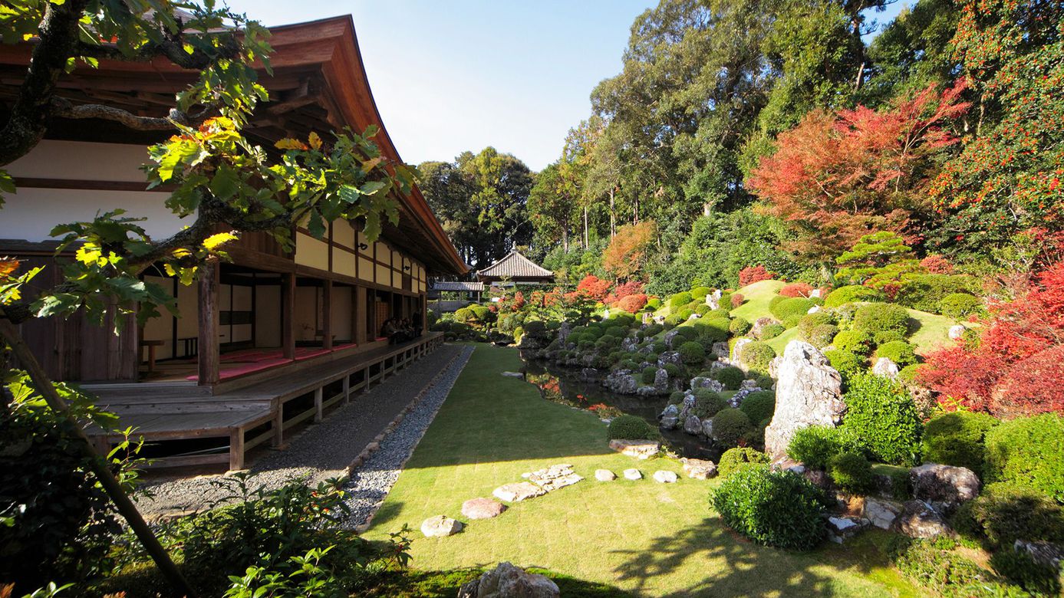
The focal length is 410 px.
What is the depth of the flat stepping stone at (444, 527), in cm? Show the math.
Opposite edges: (420, 529), (462, 523)
Physical size: about 38.5 cm
Size in the image = sqrt((462 - 420)^2 + (529 - 523)^2) = 42 px
Distance from the camera = focal length * physical size / size in the image = 410 * 38.5 / 42 = 375.8 cm
